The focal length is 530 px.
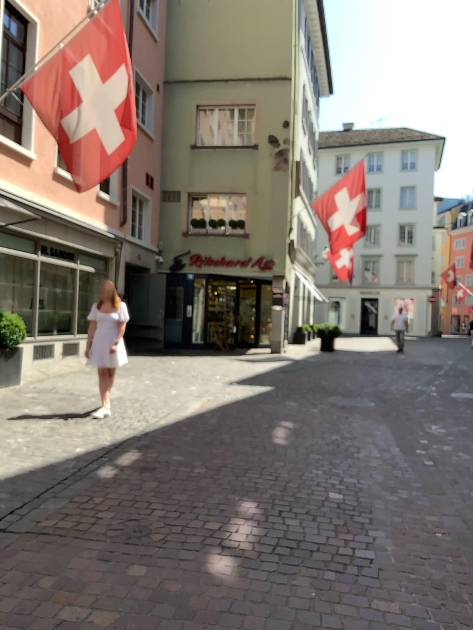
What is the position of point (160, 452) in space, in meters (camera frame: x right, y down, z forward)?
(-0.71, 1.28, 4.84)

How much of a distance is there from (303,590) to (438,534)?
4.16ft

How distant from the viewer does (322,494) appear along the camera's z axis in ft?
12.9

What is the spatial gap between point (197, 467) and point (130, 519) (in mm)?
1172

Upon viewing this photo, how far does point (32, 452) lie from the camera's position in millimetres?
4664

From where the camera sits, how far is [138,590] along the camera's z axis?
8.20ft

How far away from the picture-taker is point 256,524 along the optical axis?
3.34 m

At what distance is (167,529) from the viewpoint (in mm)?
3211

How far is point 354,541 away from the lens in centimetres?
315

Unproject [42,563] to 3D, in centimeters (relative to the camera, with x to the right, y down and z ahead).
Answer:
(-102, 130, 275)

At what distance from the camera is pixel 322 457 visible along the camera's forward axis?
4883 millimetres

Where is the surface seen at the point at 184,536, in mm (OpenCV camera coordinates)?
(-311, 1318, 3113)

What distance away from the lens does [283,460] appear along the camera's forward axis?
4758mm

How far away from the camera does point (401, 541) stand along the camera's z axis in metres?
3.20
